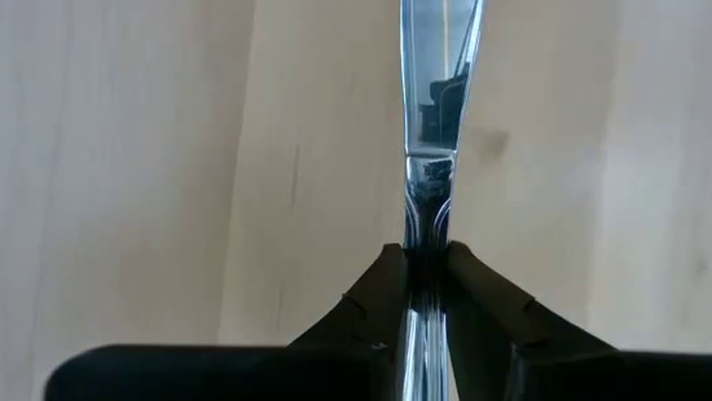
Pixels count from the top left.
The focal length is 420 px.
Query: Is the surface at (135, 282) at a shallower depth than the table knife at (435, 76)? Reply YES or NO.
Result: NO
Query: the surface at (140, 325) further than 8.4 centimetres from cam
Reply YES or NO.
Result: YES
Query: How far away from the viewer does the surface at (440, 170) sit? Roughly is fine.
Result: Approximately 9 centimetres.
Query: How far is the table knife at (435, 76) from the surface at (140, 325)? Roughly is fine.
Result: Estimated: 11 centimetres.
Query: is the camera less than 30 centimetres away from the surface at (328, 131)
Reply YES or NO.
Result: YES
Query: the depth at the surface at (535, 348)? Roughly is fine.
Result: Roughly 6 centimetres.
